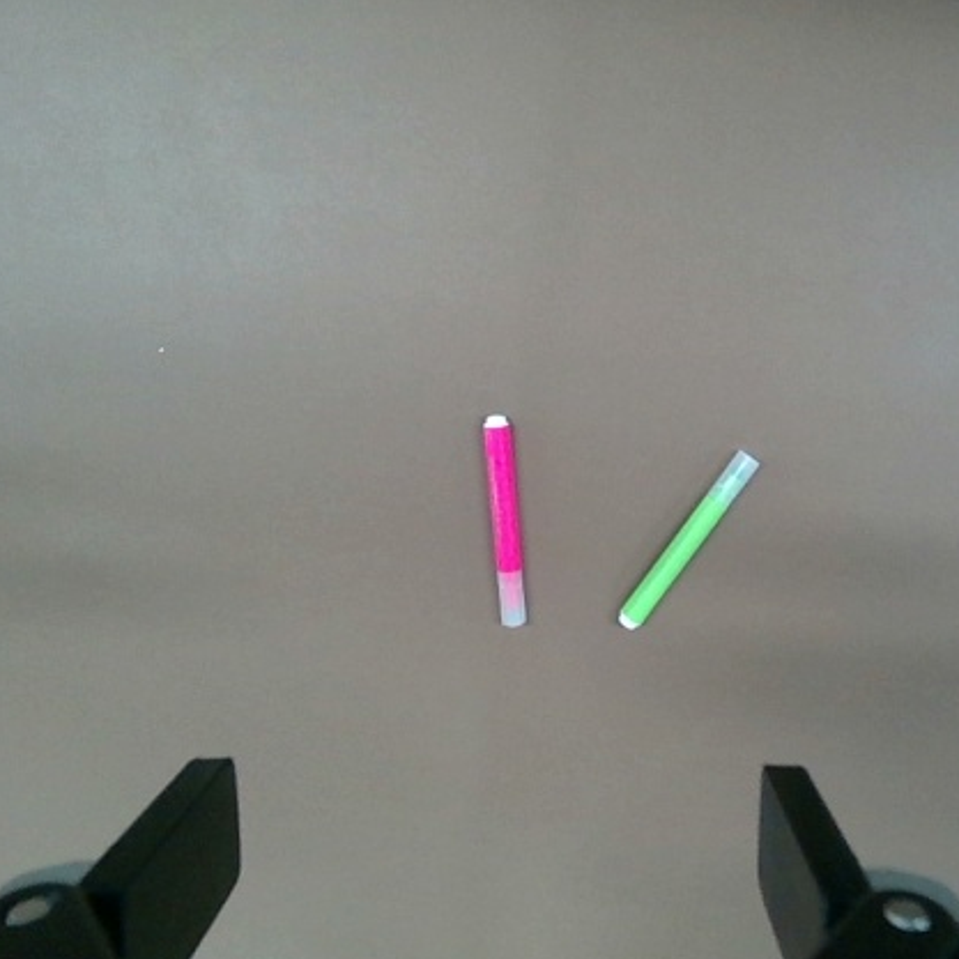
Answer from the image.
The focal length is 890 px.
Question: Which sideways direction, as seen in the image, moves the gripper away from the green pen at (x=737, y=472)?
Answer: left

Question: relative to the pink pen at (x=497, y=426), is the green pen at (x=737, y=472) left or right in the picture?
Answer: right

